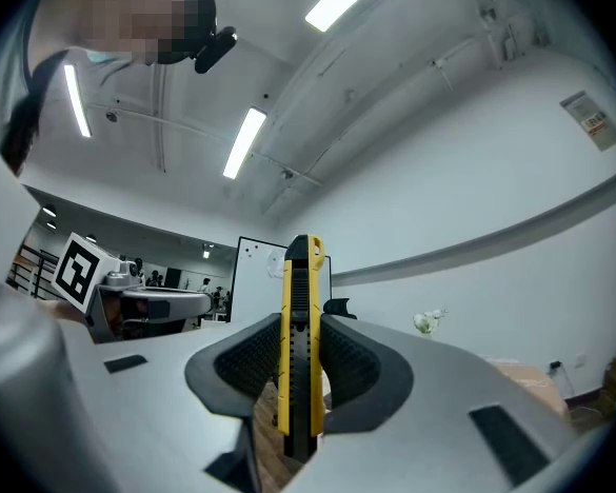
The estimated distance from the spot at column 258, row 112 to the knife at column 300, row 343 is 1.9 m.
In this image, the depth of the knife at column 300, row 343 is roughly 0.1 m.
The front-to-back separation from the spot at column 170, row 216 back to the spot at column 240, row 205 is 1.0 m.
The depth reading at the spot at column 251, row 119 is 1.4 m.
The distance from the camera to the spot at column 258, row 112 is 1.3 m.
